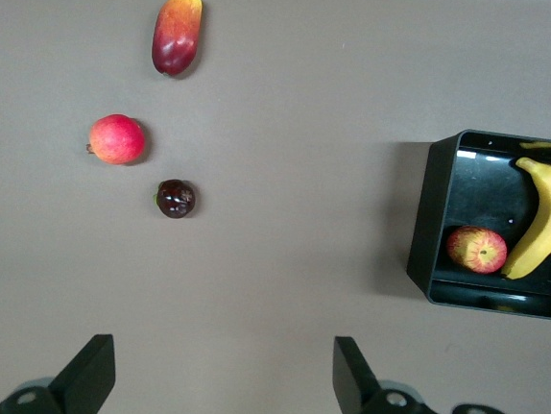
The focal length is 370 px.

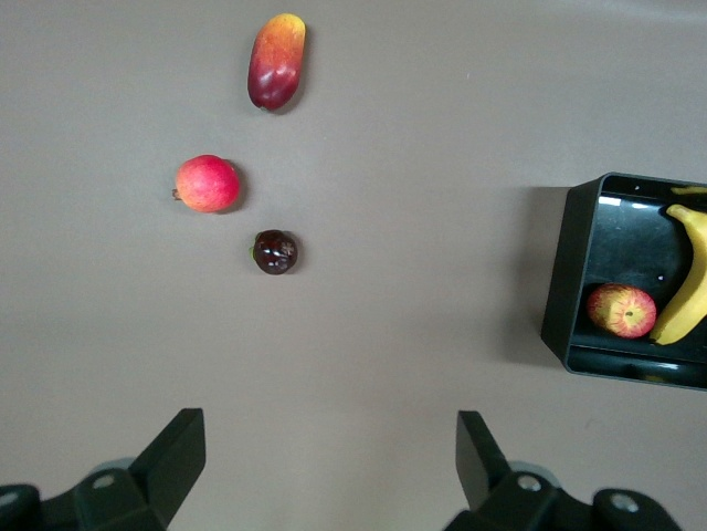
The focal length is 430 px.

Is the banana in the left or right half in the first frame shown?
Right
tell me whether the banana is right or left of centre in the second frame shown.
Right
